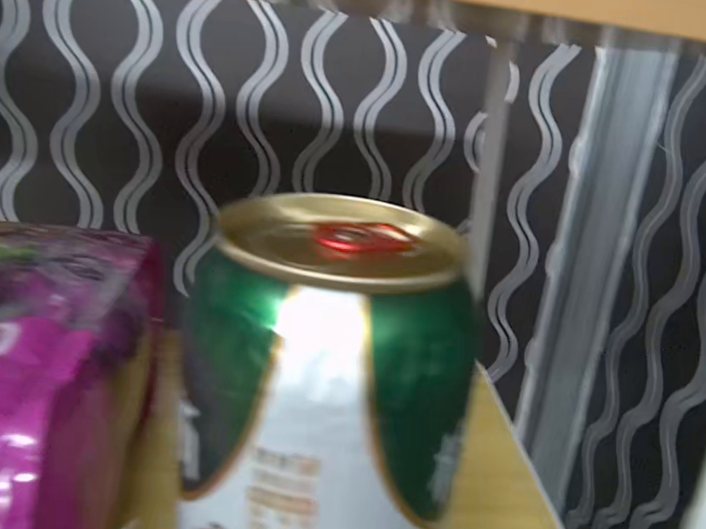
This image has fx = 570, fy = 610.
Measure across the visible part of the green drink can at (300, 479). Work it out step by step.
Physical size ≈ 5.5 cm
Opposite edges: (182, 478), (453, 481)
Size in the image = √((453 − 182)² + (481 − 478)²) = 271 px
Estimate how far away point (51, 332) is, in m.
0.151
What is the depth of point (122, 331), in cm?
17.9
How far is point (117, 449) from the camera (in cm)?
17.4
